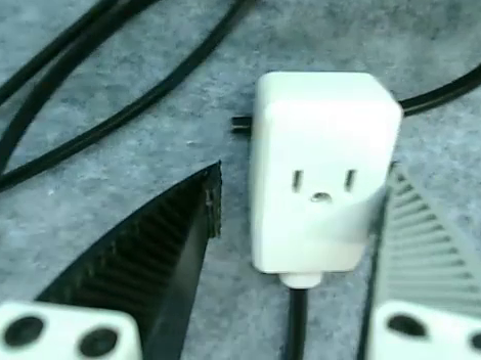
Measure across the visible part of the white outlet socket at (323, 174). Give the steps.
True span: about 5.6 cm
Endpoints: (316, 285), (330, 71)
Span in the image = sqrt((330 - 316)^2 + (285 - 71)^2) = 214 px
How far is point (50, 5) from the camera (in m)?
0.109
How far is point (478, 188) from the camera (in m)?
0.129
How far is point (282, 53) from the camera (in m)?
0.116
